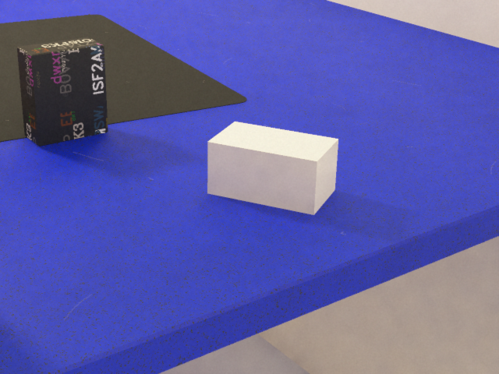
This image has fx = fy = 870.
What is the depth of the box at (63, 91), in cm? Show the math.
Physical size ≈ 8.7 cm
Edges: (59, 41), (68, 139)
Apparent size = √((68 − 59)² + (139 − 41)²) = 98 px
Depth = focal length × physical size ÷ apparent size = 870 × 8.7 ÷ 98 = 77.2 cm
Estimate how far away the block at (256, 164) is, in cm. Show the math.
Physical size ≈ 10.1 cm
Edges: (207, 156), (335, 178)
Apparent size = √((335 − 207)² + (178 − 156)²) = 130 px
Depth = focal length × physical size ÷ apparent size = 870 × 10.1 ÷ 130 = 67.6 cm
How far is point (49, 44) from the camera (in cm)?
75.8
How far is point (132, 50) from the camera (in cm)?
105.3
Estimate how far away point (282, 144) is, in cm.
65.9
